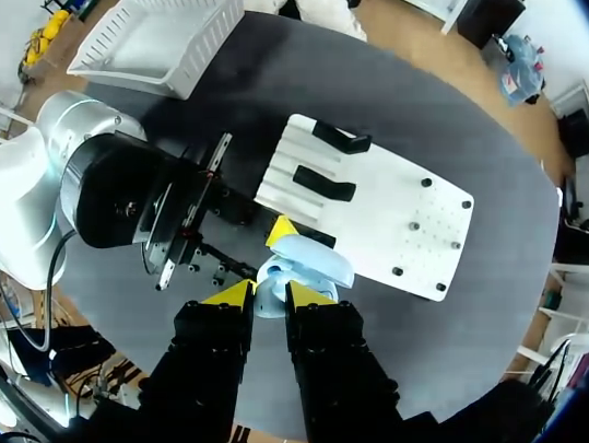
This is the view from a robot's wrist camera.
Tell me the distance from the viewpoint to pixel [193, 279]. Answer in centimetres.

28.3

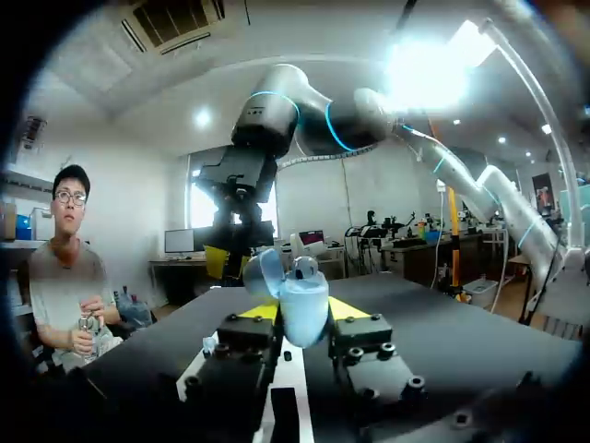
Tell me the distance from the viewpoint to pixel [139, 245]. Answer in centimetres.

191.1

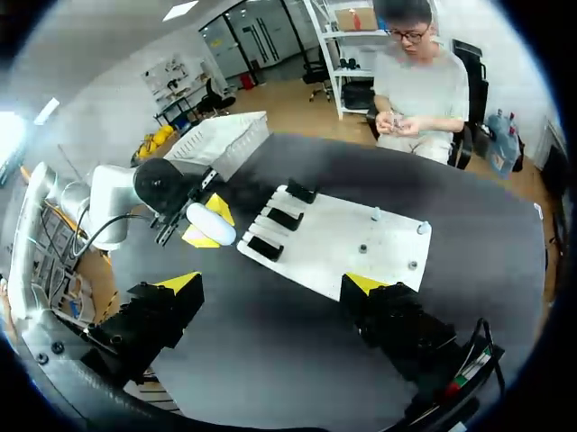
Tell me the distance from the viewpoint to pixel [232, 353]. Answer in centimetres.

22.1

